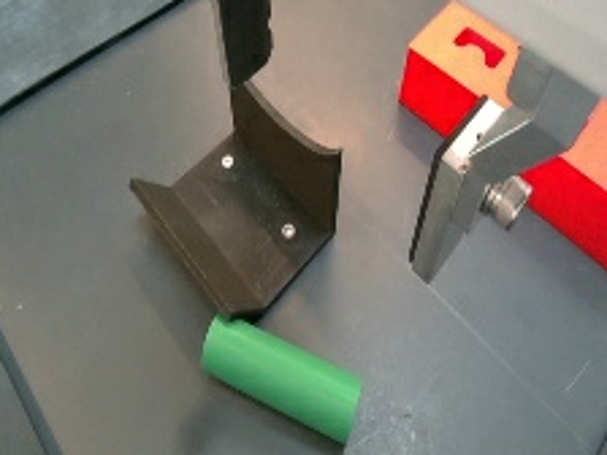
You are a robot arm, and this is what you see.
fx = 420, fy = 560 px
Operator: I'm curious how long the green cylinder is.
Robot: Looks like 9.6 centimeters.
